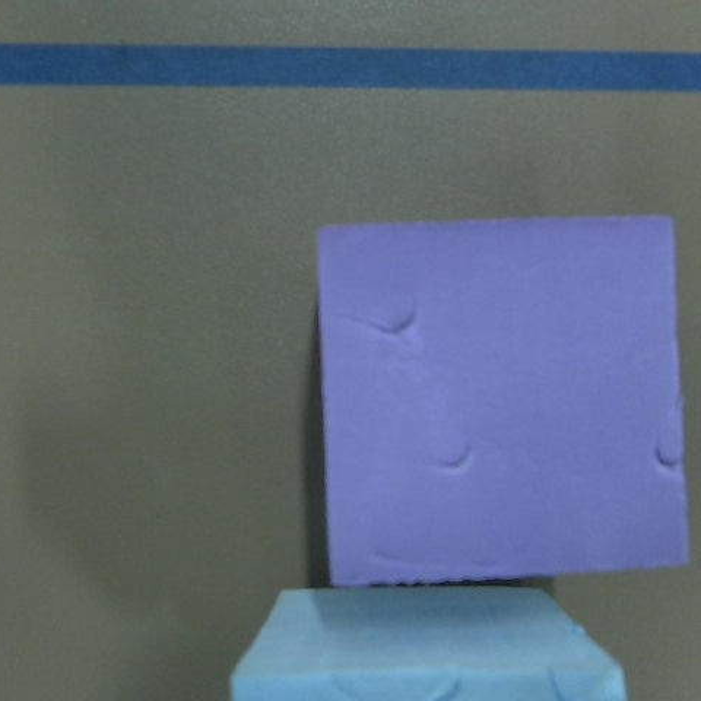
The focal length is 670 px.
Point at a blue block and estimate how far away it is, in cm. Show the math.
Location: (425, 652)
Edges: (251, 644), (596, 644)
Size in pixels = 596 - 251 = 345 px
Real size ≈ 5.7 cm
Depth = focal length × real size / size in pixels = 670 × 5.7 / 345 = 11.1 cm
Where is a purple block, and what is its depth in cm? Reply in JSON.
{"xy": [501, 402], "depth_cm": 10.4}
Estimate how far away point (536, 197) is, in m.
0.166
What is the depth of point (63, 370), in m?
0.160
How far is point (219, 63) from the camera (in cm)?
16.1
